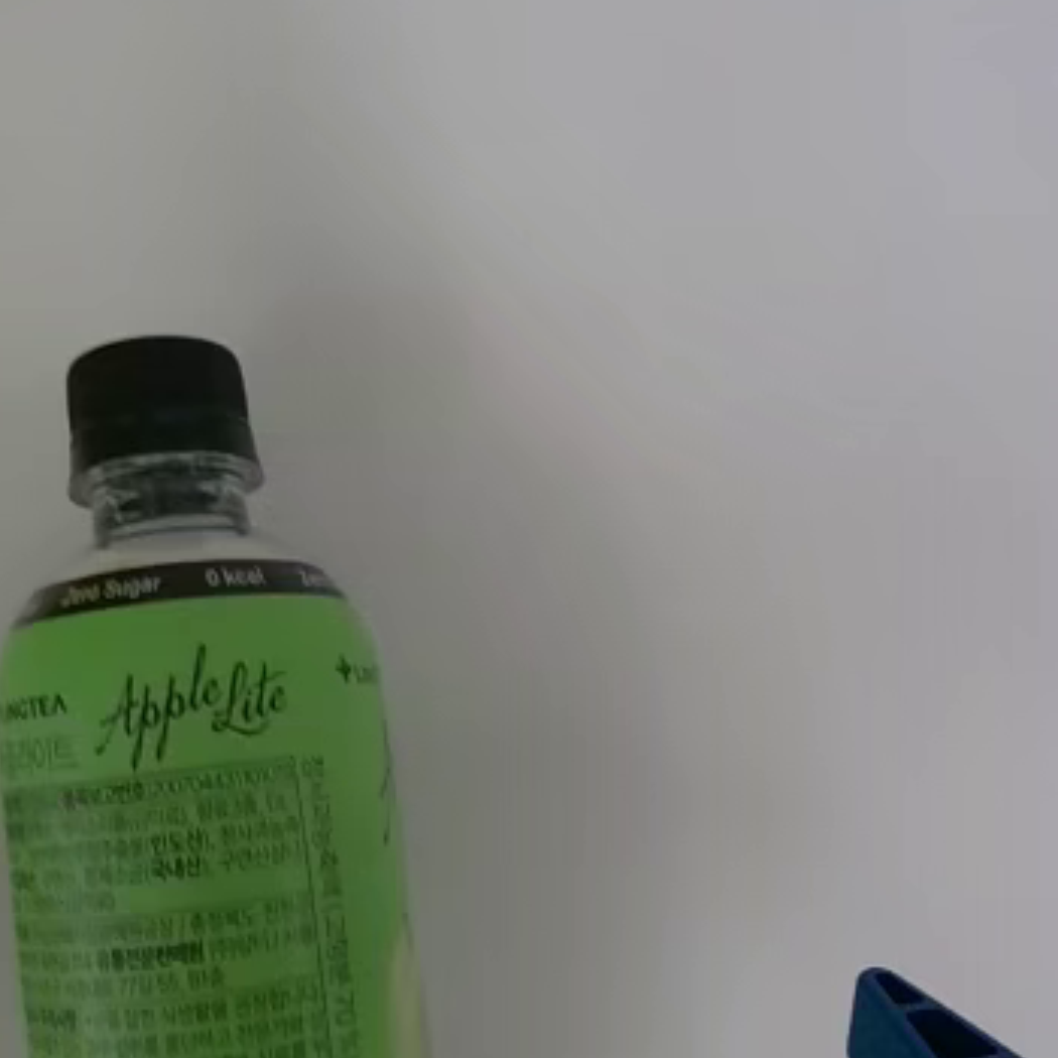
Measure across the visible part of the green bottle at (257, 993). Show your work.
Real span ≈ 6.0 cm
Edge pixels: (24, 1020), (417, 975)
Span in the image = √((417 - 24)² + (1020 - 975)²) = 396 px
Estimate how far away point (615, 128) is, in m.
0.25
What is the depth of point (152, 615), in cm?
17.0
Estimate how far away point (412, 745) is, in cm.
23.3
